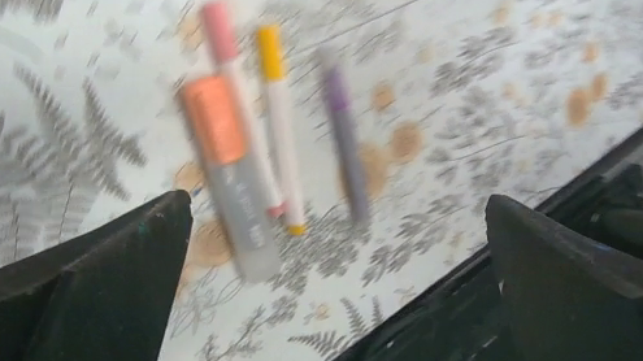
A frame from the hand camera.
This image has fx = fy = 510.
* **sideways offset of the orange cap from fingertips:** 6.8 cm to the left
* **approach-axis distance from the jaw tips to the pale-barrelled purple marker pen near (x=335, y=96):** 14.3 cm
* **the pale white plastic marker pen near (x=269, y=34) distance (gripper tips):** 16.2 cm
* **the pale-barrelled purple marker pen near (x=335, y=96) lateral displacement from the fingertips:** 0.3 cm to the left
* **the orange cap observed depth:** 26.3 cm
